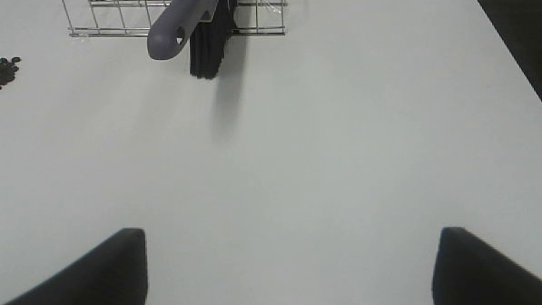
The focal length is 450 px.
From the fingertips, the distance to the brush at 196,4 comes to 35.9 cm.
